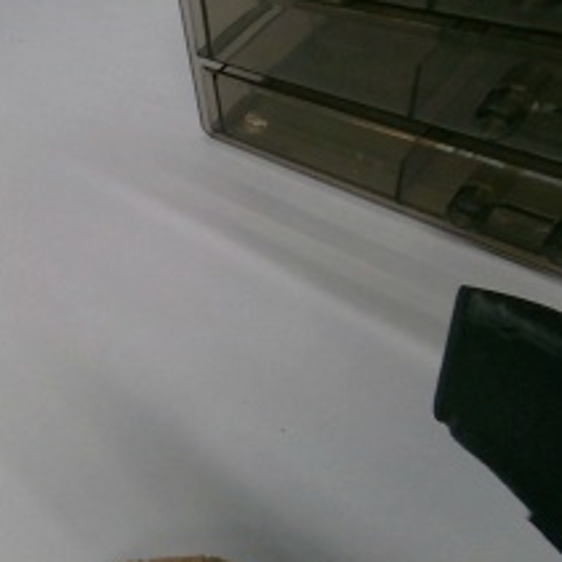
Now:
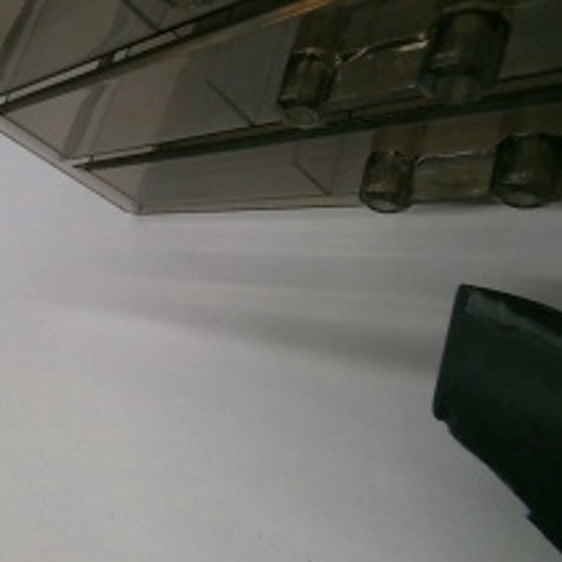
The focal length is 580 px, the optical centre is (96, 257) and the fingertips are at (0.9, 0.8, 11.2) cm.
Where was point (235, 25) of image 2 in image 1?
[514, 40]
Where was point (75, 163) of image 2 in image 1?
[208, 65]
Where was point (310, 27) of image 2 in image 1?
[527, 72]
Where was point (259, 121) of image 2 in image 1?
[418, 117]
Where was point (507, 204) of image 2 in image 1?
[546, 258]
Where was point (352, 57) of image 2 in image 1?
[544, 108]
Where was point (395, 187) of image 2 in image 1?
[478, 213]
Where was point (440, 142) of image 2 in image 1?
[521, 197]
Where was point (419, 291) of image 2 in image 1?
[437, 291]
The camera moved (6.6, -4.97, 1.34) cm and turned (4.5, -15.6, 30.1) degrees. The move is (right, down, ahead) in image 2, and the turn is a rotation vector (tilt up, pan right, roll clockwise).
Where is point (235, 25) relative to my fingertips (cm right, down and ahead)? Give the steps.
In image 1: (514, 40)
Lens distortion: small
Corrected for the turn = (514, 40) rotated by (-4.5, 15.6, -30.1) degrees = (572, -212)
Parallax in x = 572 - 235 = 337 px
Pixels from centre = 572 - 96 = 476 px
Depth = (focal length × move right - pixels from centre × move ahead) / parallax = (580 × 6.6 - 476 × 1.34) / 337 = (3828 - 637.84) / 337 = 3190.16 / 337 = 9.5 cm
Right of the camera = (x - centre x) × depth / focal length = (235 - 96) × 9.5 / 580 = 2.3 cm
Down from the camera = (y - centre y) × depth / focal length = (25 - 257) × 9.5 / 580 = -3.8 cm
Offset = (right, down, depth) - fingertips = (2.3, -3.8, 9.5) - (0.9, 0.8, 11.2) = (1.4, -4.6, -1.7) cm
If I closed now, would that point be between the fingertips? no
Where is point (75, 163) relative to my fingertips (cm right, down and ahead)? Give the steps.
In image 1: (208, 65)
Lens distortion: small
Corrected for the turn = (208, 65) rotated by (-4.5, 15.6, -30.1) degrees = (262, 29)
Parallax in x = 262 - 75 = 187 px
Pixels from centre = 262 - 96 = 166 px
Depth = (focal length × move right - pixels from centre × move ahead) / parallax = (580 × 6.6 - 166 × 1.34) / 187 = (3828 - 222.44) / 187 = 3605.56 / 187 = 19.3 cm
Right of the camera = (x - centre x) × depth / focal length = (75 - 96) × 19.3 / 580 = -0.7 cm
Down from the camera = (y - centre y) × depth / focal length = (163 - 257) × 19.3 / 580 = -3.1 cm
Offset = (right, down, depth) - fingertips = (-0.7, -3.1, 19.3) - (0.9, 0.8, 11.2) = (-1.6, -3.9, 8.1) cm
If I closed now, would that point be between the fingertips? no
